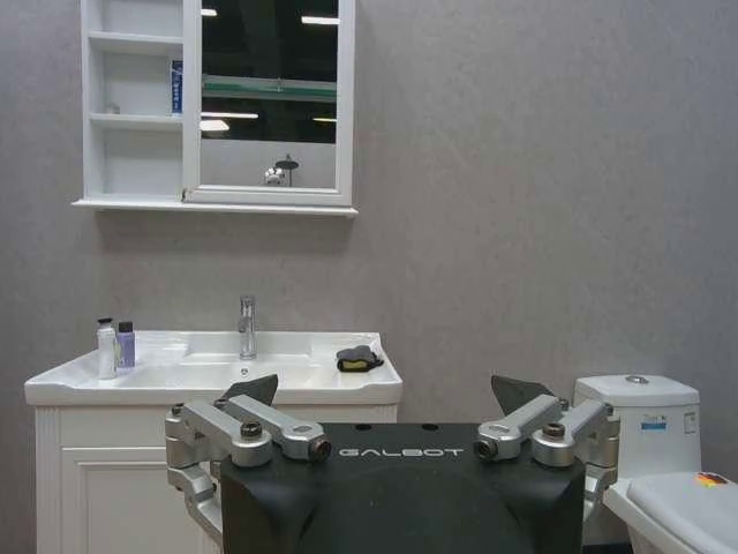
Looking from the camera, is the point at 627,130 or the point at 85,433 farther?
the point at 627,130

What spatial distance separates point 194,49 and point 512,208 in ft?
3.445

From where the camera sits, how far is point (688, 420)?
135.6 cm

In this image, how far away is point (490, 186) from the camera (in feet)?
4.693

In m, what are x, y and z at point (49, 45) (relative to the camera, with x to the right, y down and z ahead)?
(-0.909, -0.677, 1.285)

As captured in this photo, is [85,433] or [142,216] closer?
[85,433]

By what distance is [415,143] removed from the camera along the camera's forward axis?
1398mm

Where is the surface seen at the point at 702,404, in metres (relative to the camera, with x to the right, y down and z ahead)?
(1.175, 0.432, 1.537)

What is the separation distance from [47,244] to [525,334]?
1508 millimetres

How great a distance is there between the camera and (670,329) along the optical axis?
4.969 feet

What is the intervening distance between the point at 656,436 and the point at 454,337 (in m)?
0.667

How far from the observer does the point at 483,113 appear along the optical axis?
4.626ft

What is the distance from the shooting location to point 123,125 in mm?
1276

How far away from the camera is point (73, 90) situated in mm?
1298

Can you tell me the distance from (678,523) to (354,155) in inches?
50.85

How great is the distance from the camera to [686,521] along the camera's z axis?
3.539 ft

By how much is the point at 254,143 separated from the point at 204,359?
64.2cm

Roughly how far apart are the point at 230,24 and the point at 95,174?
56.7 cm

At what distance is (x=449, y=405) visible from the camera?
57.95 inches

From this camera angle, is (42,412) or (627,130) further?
(627,130)

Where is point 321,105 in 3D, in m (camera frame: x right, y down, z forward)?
(-0.122, -0.500, 1.285)
